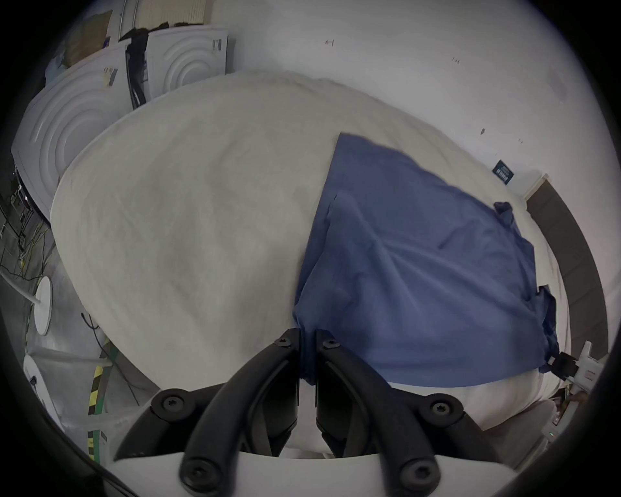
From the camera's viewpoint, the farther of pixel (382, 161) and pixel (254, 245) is pixel (382, 161).
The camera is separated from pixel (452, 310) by 0.156 m.
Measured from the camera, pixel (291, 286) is 0.135 m away.
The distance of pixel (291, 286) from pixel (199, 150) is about 0.221 m.
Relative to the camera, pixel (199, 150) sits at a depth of 0.198 m.
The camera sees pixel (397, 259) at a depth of 0.171 m.
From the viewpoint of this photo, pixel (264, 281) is 0.133 m away.
